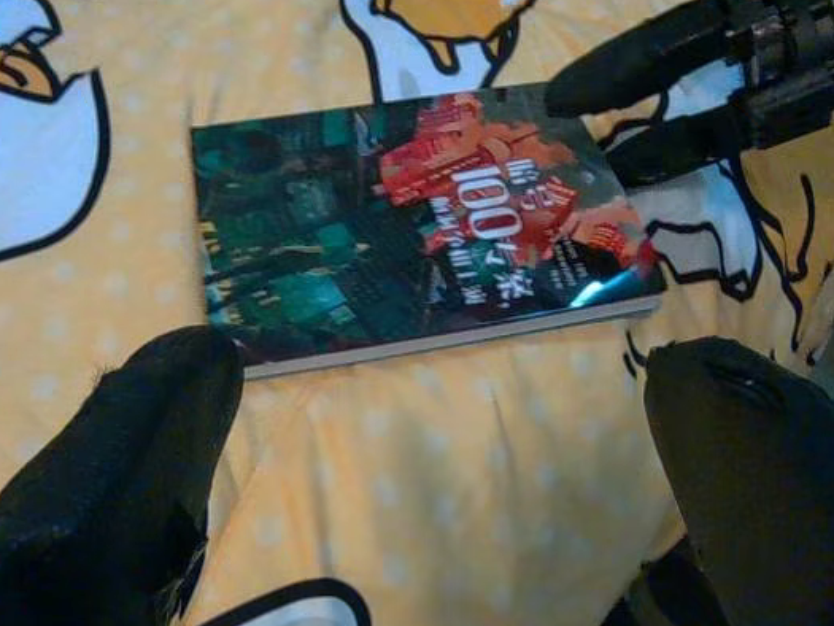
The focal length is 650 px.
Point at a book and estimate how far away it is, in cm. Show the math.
Location: (466, 218)
Edges: (203, 256), (621, 192)
Size in pixels = √((621 - 203)² + (256 - 192)²) = 423 px
Real size ≈ 20.0 cm
Depth = focal length × real size / size in pixels = 650 × 20.0 / 423 = 30.7 cm
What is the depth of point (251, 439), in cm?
25.3
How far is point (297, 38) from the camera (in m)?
0.37
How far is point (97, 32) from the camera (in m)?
0.38
